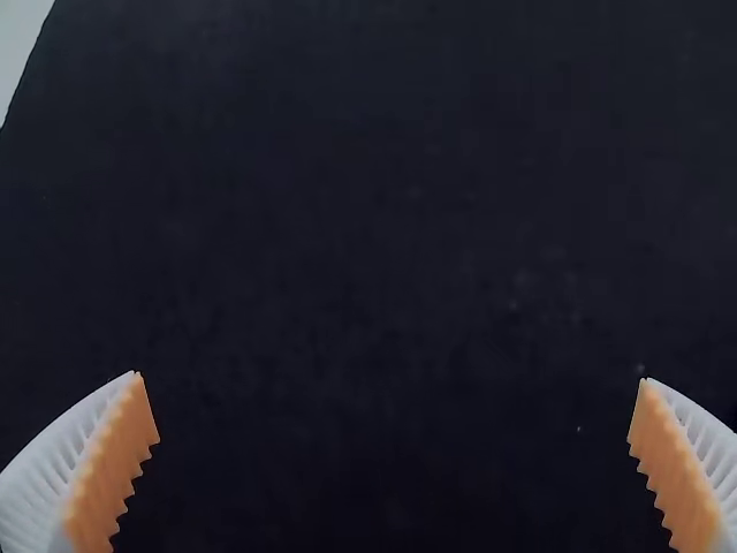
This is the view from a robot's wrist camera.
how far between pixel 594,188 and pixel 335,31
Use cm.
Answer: 17.9cm
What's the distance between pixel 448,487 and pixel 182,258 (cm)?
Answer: 14.0cm
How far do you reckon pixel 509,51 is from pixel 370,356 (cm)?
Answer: 20.9cm
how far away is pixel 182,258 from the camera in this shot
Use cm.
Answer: 24.9cm
